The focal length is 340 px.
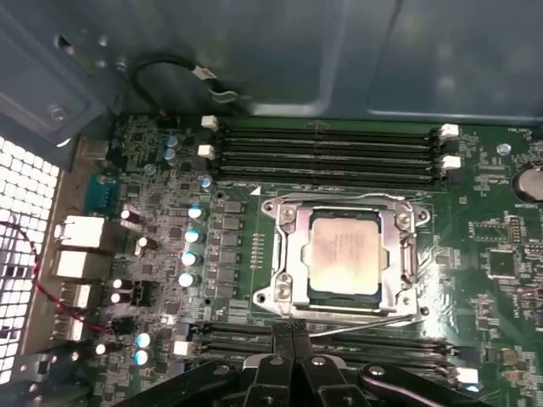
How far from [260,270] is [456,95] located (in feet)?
0.503

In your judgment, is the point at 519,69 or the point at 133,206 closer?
the point at 519,69

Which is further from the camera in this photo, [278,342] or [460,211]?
[460,211]

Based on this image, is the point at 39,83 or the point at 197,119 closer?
the point at 39,83

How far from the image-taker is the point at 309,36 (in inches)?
6.27

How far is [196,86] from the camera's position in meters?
0.202

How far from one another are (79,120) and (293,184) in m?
0.126

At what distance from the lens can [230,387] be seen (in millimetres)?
103

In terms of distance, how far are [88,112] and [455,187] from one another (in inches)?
8.52

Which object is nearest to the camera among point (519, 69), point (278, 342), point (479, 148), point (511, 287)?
point (278, 342)

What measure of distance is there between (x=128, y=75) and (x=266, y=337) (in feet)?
0.545

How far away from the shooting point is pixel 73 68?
0.156 meters

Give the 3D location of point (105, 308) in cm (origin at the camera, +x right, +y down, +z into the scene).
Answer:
(-10.0, 6.1, 20.3)

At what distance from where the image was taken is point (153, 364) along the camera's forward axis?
0.194 meters

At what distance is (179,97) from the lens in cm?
21.3

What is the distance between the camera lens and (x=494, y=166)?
0.209 meters

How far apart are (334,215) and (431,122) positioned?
0.090m

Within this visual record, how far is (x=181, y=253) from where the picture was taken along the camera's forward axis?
0.209 metres

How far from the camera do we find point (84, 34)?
0.157 meters

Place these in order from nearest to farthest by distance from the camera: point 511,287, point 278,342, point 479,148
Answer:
point 278,342 < point 511,287 < point 479,148

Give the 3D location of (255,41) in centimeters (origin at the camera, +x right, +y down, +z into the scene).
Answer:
(-0.7, -8.2, 16.6)

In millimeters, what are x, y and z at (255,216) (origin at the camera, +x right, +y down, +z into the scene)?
(-9, 6, 211)

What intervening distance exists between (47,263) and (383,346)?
0.622 feet
